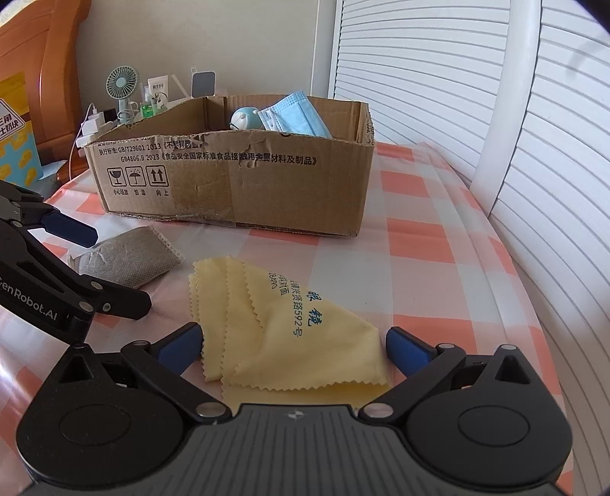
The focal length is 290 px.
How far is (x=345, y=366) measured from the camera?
0.13 metres

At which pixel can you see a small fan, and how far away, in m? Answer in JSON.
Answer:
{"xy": [121, 82], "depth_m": 0.559}

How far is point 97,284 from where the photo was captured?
11.7 cm

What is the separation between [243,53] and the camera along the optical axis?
2.453 feet

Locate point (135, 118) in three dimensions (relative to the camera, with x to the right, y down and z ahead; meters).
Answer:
(-0.478, -0.423, 0.663)

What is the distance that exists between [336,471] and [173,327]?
5.28 inches

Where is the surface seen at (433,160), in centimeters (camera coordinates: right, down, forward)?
(20.7, -15.4, 38.0)

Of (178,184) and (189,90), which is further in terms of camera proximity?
(189,90)

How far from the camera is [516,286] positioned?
0.18 metres

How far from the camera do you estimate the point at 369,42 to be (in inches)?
21.98

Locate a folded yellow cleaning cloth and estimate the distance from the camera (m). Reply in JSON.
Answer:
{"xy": [293, 332], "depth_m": 0.138}

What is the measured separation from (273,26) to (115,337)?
99.2 centimetres

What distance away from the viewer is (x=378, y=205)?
26.1 cm

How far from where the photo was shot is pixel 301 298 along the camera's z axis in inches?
5.91

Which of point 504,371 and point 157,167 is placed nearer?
point 504,371

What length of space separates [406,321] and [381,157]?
271mm

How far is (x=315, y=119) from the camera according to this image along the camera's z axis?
0.771ft

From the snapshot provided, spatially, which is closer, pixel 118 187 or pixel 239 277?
pixel 239 277
